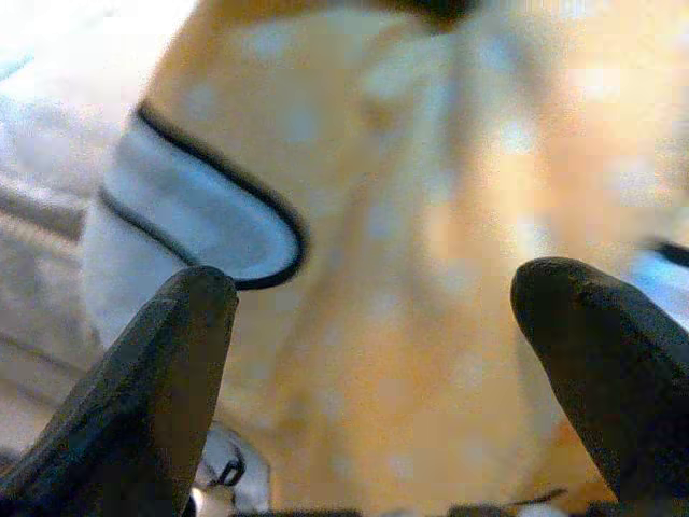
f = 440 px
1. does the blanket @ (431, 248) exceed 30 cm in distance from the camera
no
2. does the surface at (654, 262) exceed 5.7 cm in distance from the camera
yes
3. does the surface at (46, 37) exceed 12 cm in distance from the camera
yes
